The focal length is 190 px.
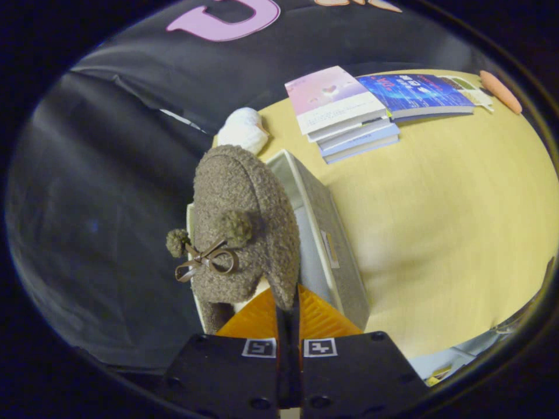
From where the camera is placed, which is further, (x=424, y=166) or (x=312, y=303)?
(x=424, y=166)

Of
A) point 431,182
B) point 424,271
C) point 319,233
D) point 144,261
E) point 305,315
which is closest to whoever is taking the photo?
point 305,315

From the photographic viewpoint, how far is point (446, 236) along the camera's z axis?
21.7 centimetres

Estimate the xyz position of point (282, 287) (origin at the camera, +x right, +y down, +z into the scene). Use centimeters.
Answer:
(0.1, 5.4, 10.8)

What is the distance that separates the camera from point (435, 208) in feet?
0.790

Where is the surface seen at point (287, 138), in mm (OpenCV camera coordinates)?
(19, -215, 470)

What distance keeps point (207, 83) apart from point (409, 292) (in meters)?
0.878

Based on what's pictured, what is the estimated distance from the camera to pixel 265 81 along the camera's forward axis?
0.547 m

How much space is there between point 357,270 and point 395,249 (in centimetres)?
7.4

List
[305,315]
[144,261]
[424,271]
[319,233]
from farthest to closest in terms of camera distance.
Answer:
[144,261]
[424,271]
[319,233]
[305,315]

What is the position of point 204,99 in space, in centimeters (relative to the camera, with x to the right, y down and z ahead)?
(-29.7, -49.6, 58.5)

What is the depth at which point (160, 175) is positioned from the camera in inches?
21.99

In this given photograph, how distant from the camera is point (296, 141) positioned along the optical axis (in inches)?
17.71

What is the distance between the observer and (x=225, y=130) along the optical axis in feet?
1.445

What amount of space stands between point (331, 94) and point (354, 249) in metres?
0.350

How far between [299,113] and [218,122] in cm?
54.8

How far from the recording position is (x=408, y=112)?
0.841 feet

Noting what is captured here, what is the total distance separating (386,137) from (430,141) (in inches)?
3.97

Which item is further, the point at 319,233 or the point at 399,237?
the point at 399,237

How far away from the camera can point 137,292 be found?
394 millimetres

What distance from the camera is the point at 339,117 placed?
284 millimetres

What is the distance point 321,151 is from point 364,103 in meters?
0.139

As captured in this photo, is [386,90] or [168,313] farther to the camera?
[168,313]
